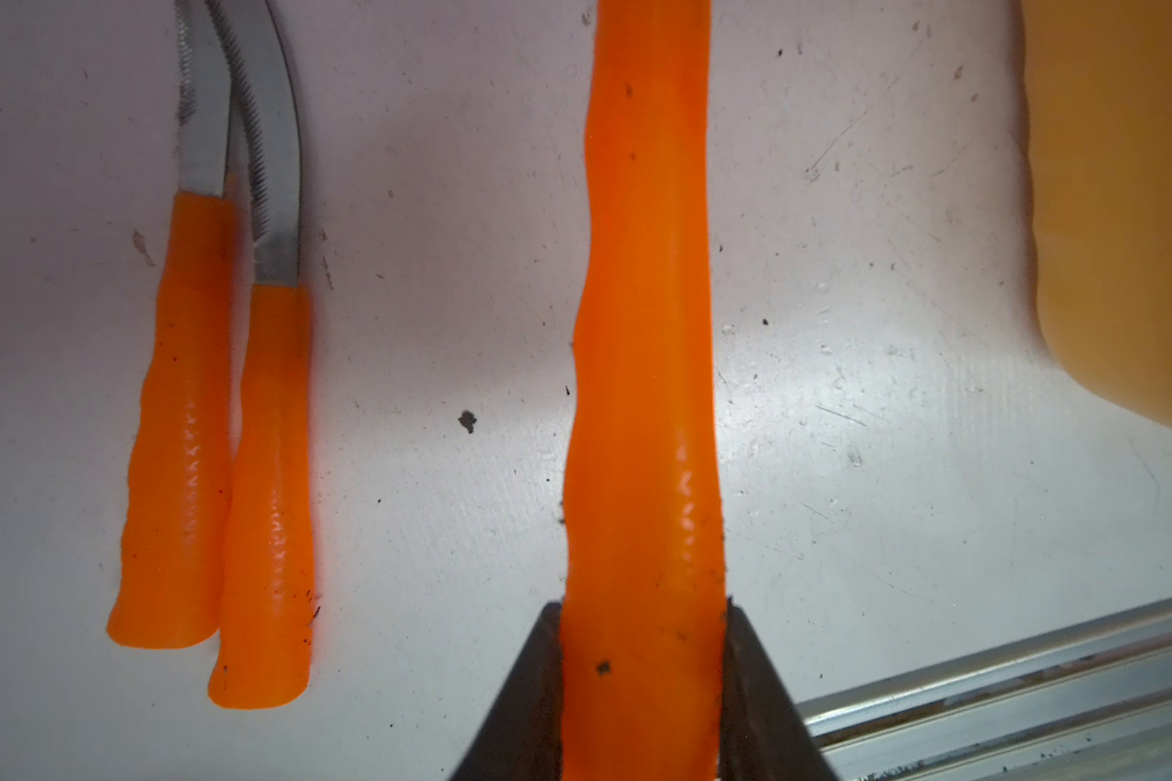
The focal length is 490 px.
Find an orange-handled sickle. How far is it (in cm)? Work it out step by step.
Location: (181, 457)
Edge pixels: (159, 648), (221, 199)
Apparent size = √((221 − 159)² + (648 − 199)²) = 453 px
Physical size ≈ 14.2 cm
Depth = focal length × physical size / apparent size = 490 × 14.2 / 453 = 15.4 cm
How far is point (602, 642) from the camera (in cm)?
7.7
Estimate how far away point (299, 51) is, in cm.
14.4
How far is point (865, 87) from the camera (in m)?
0.156
